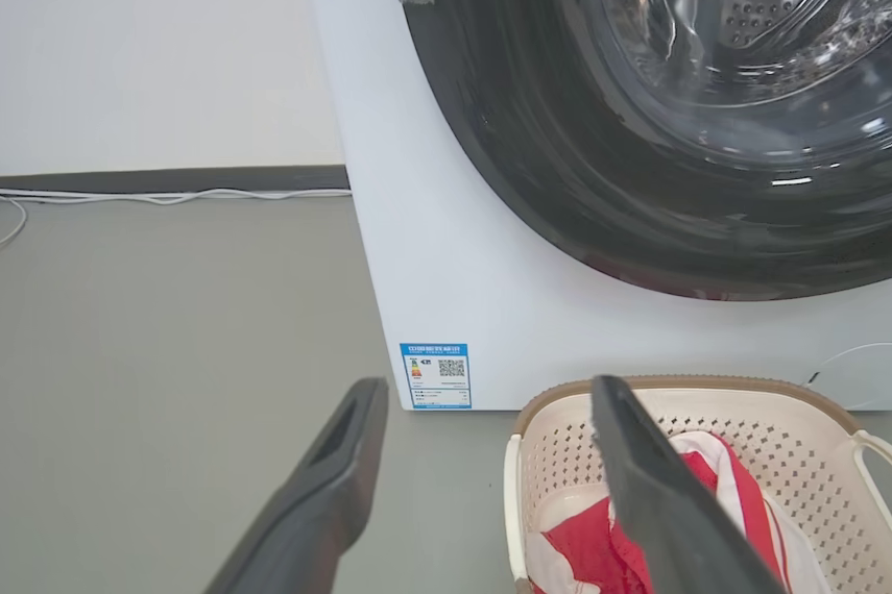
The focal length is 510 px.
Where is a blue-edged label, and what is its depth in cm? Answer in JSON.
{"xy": [437, 366], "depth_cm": 49.9}
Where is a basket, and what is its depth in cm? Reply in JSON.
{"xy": [794, 434], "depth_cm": 44.3}
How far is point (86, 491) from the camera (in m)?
0.515
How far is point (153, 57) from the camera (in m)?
0.702
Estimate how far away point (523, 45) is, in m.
0.291
